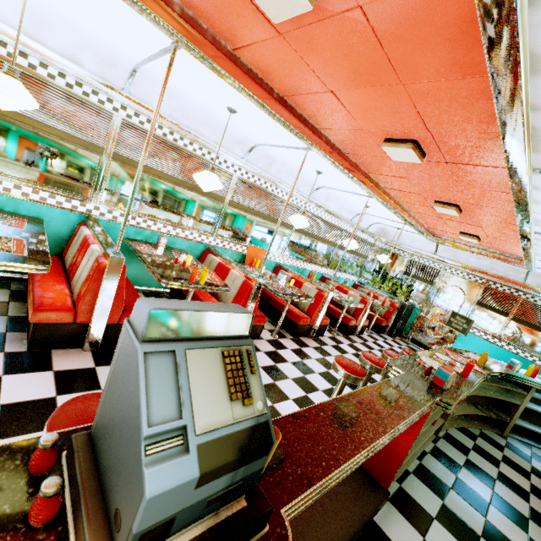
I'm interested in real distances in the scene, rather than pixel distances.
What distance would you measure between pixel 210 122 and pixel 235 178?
1083 millimetres

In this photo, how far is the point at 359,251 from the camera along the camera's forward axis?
8.80m

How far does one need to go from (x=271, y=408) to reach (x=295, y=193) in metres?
4.38

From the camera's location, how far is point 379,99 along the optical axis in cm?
224

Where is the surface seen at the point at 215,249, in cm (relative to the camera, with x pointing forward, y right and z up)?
(509, -104, 39)

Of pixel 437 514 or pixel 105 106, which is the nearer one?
pixel 437 514

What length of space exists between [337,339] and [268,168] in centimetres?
409

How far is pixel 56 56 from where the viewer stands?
2.97 m

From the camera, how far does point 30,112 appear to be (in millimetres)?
3078

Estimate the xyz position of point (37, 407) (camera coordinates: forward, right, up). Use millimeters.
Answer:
(2088, -1798, -1060)

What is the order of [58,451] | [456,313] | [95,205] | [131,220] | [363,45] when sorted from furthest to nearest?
[456,313]
[131,220]
[95,205]
[363,45]
[58,451]

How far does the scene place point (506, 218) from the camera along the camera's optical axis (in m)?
3.84

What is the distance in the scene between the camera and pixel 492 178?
2.83m

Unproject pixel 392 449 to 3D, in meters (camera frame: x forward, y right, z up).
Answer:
(2.43, 1.10, -1.61)

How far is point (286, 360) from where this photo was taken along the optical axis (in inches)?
172

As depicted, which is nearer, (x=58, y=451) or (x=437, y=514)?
(x=58, y=451)

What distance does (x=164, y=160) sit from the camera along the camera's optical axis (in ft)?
13.6

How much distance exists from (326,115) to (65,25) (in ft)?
9.51

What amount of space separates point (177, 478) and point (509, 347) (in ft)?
31.1

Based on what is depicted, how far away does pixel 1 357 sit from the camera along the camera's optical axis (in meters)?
2.40

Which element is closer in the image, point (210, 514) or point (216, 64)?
point (210, 514)

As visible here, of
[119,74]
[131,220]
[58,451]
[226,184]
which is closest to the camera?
[58,451]

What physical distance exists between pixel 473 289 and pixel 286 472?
29.7ft
